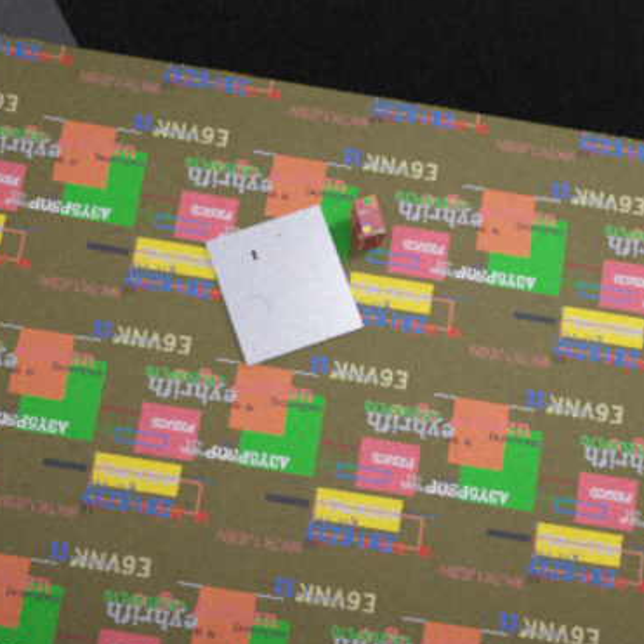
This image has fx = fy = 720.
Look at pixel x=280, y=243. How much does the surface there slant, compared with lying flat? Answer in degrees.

0

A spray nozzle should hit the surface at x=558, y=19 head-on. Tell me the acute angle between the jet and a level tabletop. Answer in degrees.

0

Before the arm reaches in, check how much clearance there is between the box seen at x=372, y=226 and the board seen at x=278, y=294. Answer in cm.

3.5

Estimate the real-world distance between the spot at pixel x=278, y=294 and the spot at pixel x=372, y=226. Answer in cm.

17.1

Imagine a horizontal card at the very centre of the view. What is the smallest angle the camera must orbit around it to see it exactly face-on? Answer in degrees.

11

